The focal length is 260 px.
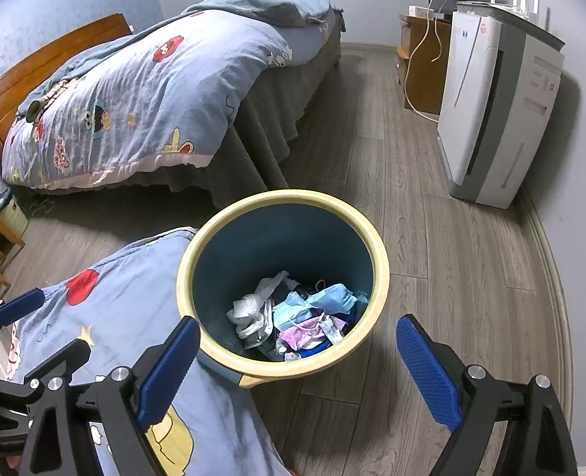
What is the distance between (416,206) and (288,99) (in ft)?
1.549

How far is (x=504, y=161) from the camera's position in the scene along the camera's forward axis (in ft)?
1.775

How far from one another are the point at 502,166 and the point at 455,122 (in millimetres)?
209

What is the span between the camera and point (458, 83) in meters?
0.578

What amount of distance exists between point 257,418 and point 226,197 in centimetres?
44.7

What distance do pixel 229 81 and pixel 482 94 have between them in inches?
22.87

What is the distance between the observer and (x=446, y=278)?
1.796 ft

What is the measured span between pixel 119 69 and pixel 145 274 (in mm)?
524

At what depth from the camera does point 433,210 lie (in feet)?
2.248

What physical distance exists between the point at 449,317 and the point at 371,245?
1.141ft

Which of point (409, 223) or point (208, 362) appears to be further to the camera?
point (409, 223)

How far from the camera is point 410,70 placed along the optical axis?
946mm

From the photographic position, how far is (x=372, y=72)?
5.108 feet

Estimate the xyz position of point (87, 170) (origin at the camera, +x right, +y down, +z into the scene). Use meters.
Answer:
(-0.649, -0.221, 0.622)

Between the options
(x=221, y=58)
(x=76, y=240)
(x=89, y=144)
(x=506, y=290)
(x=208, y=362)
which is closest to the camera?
(x=208, y=362)

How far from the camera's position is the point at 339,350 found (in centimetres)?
23.5

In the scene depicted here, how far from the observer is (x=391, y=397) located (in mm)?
406

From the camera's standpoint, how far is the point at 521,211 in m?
0.621

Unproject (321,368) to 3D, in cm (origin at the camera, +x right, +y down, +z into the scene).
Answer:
(2.7, 12.5, 22.9)

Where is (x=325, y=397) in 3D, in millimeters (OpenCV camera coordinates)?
(60, 300, 427)

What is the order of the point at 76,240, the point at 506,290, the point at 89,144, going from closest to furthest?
the point at 506,290
the point at 89,144
the point at 76,240

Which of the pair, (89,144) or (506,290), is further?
(89,144)

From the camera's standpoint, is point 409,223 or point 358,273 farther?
point 409,223
